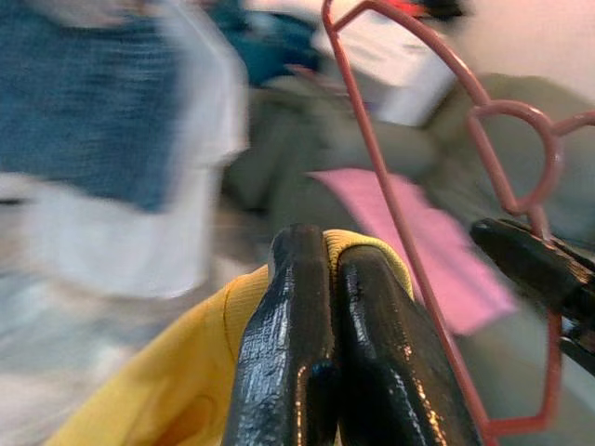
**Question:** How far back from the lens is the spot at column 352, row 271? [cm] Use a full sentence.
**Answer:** The distance between the lens and the spot at column 352, row 271 is 7.3 cm.

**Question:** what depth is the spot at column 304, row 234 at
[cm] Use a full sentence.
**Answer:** The camera is separated from the spot at column 304, row 234 by 9.0 cm.

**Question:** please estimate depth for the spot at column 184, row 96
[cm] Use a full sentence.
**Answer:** The spot at column 184, row 96 lies at roughly 57.7 cm from the camera.

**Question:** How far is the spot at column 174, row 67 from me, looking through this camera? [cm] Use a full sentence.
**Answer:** From where the picture was taken, the spot at column 174, row 67 is about 54.7 cm away.

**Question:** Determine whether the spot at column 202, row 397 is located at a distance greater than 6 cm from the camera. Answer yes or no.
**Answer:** yes

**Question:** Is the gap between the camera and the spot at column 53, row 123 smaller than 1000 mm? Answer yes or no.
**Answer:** yes

